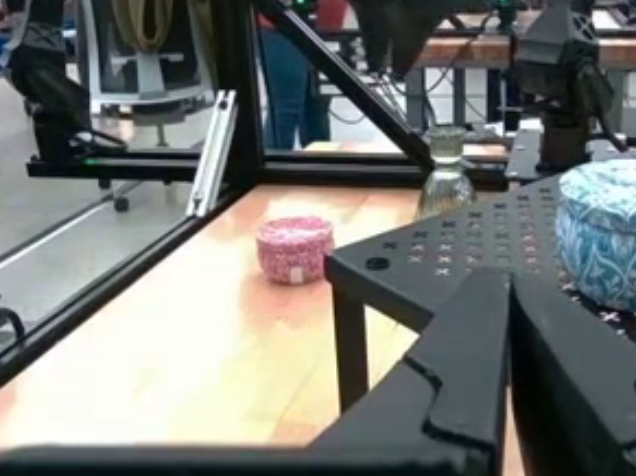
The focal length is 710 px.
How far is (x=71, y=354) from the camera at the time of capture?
510mm

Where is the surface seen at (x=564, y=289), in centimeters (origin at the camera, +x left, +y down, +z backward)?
(-8.3, 1.7, -22.6)

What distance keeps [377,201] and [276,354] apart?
30.1 centimetres

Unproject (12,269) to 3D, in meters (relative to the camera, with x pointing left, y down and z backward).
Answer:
(1.019, 0.099, -2.630)

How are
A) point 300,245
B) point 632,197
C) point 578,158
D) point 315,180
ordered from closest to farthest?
point 632,197 < point 300,245 < point 578,158 < point 315,180

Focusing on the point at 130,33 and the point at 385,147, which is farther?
the point at 130,33

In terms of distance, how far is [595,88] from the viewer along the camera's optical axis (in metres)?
0.664

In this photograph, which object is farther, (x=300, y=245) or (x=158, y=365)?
(x=300, y=245)

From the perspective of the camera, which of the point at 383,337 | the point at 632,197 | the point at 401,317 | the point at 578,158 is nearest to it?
the point at 632,197

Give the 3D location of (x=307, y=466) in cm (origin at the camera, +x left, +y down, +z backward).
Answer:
(0.0, 1.1, -3.5)

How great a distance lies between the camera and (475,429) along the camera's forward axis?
0.198 ft

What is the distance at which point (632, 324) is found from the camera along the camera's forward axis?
202mm

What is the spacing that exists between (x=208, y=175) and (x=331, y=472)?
2.426ft

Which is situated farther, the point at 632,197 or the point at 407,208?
the point at 407,208

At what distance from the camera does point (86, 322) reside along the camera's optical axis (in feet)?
1.818

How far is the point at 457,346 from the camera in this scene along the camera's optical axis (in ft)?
0.250

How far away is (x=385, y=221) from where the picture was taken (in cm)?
68.9

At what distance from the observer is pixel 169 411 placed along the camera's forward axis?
440mm

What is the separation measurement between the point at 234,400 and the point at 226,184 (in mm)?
414

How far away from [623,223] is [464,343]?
0.478ft

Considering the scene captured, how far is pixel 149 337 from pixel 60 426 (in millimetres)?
100

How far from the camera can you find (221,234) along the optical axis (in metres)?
0.694

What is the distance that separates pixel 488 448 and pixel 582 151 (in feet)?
2.253
